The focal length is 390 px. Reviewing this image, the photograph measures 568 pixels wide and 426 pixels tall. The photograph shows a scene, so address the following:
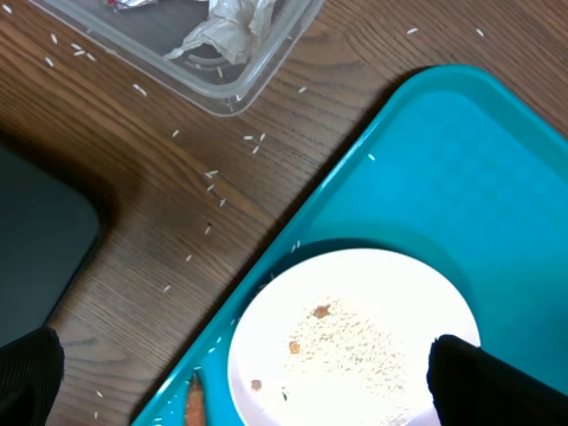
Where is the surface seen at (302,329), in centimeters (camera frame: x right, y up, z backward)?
(1.3, -8.8, -29.1)

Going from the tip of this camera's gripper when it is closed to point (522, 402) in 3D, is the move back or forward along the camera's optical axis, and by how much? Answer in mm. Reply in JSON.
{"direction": "back", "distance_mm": 25}

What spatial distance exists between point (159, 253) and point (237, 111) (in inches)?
4.65

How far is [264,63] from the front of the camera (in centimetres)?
25.9

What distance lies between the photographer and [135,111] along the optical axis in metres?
0.258

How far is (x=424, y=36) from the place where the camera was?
0.270m

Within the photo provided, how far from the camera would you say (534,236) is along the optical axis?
304 mm

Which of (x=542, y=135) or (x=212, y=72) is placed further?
(x=542, y=135)

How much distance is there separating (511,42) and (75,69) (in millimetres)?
299

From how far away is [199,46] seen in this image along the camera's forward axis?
9.90 inches

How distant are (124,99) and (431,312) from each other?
0.270m

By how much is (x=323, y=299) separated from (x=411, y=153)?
0.123m

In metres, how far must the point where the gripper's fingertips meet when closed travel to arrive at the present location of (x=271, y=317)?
0.195

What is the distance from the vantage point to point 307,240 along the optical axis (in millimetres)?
286

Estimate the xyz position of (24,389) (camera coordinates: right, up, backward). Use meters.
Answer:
(-0.054, -0.037, -0.074)

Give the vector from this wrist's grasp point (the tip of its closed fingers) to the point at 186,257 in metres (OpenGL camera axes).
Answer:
(-0.063, 0.001, -0.187)

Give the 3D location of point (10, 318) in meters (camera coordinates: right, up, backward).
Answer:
(-0.209, -0.081, -0.272)

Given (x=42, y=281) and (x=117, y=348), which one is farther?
(x=117, y=348)

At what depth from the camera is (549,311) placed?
0.318 meters

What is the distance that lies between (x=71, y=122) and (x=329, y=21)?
19.0cm

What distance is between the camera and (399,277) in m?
0.287

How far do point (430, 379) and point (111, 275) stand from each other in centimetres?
24.4

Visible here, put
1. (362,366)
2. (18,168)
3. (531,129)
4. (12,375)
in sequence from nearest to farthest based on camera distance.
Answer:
(12,375)
(18,168)
(531,129)
(362,366)

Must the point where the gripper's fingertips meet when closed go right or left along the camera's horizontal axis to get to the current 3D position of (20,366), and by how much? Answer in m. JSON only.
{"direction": "left", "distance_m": 0.044}

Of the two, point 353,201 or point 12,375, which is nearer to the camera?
point 12,375

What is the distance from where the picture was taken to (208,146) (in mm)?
268

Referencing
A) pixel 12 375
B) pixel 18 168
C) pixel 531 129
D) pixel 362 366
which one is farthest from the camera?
pixel 362 366
